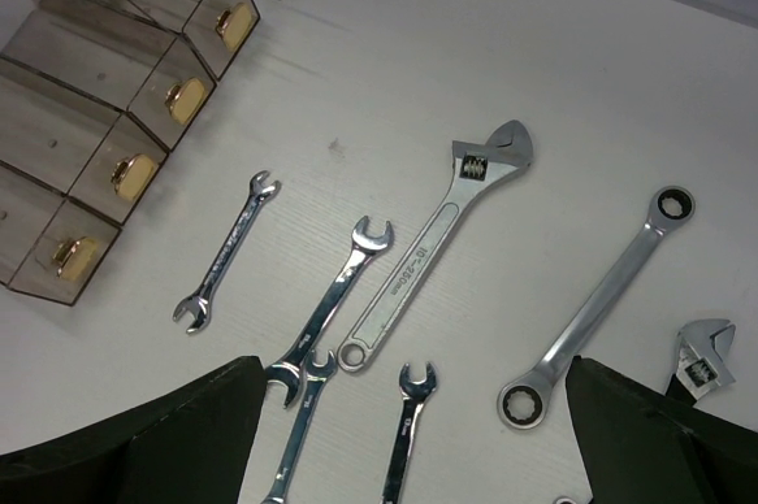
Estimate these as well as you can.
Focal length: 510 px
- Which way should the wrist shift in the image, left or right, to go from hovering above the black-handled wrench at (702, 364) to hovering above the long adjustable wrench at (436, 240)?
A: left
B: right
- A
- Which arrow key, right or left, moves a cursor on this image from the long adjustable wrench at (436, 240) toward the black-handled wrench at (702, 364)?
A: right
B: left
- A
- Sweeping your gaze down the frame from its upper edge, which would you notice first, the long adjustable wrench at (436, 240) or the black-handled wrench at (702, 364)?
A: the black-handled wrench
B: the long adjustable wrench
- B
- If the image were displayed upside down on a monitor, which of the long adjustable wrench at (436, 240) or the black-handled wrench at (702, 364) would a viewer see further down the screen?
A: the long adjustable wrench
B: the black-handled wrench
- A
